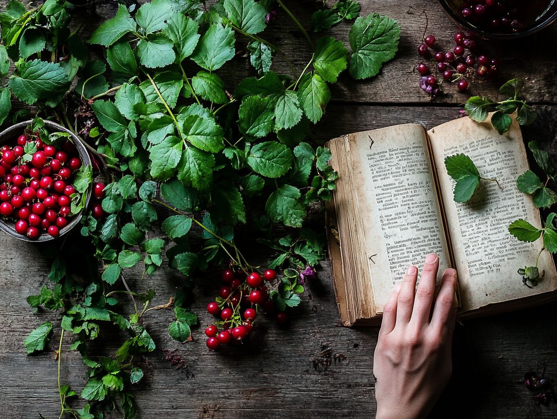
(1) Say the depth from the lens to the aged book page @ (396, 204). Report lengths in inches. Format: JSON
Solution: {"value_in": 26.4}
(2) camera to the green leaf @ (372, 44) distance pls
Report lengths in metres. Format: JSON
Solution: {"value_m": 0.702}
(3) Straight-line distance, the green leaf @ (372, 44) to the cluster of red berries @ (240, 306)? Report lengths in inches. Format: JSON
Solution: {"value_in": 11.9}
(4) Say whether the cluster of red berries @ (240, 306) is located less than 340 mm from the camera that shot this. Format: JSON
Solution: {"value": false}
